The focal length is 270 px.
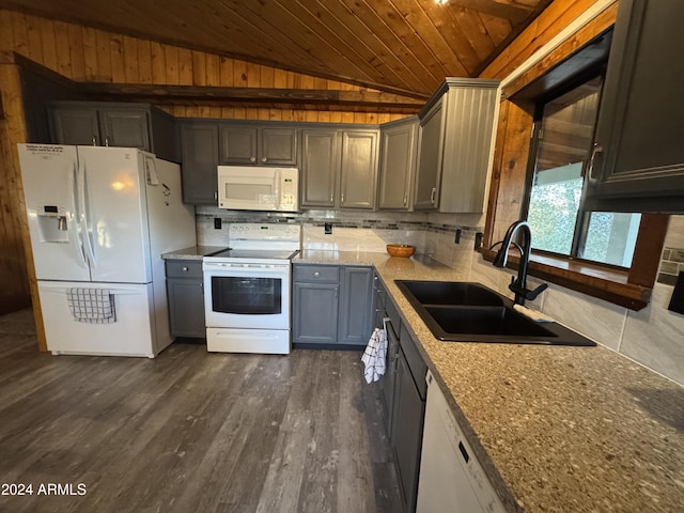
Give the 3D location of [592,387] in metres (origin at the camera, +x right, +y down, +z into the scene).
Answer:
(0.64, 0.34, 0.69)

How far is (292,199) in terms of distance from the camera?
2.63 meters

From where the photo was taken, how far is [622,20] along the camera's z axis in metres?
0.58

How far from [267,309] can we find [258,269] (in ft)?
1.27

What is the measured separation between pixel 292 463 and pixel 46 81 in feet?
11.9

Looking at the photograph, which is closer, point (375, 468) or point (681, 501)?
point (681, 501)

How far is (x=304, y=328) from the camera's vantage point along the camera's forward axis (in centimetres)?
262

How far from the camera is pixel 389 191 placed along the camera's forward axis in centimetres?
266

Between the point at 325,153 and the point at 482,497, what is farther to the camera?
the point at 325,153

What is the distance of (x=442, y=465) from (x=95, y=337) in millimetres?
2937

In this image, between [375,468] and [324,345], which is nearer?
[375,468]

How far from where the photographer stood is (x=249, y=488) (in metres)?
1.32

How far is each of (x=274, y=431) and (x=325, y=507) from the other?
1.79 ft

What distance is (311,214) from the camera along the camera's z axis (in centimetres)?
303

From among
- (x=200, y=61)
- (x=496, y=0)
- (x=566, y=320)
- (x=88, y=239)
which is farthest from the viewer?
(x=200, y=61)

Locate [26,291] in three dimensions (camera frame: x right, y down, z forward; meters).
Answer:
(-3.99, 0.44, 3.39)

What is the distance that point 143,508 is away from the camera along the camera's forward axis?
1217 mm

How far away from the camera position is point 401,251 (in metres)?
2.69

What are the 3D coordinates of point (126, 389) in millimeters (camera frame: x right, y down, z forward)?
(-1601, 989, 1991)

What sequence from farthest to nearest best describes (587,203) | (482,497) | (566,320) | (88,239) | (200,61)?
(200,61), (88,239), (566,320), (587,203), (482,497)

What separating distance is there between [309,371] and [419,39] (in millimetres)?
2605

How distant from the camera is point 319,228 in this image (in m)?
3.06

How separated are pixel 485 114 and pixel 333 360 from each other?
2.27 m
